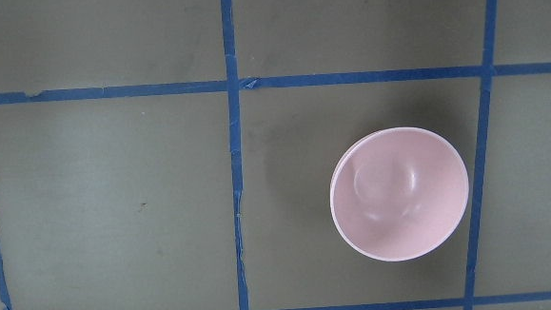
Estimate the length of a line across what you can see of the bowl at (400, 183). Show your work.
Real span ~ 11.8 cm
Edge pixels: (330, 194), (468, 194)
Span in pixels = 468 - 330 = 138 px
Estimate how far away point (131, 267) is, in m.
0.444
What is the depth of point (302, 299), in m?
0.459
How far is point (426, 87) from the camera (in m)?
0.409
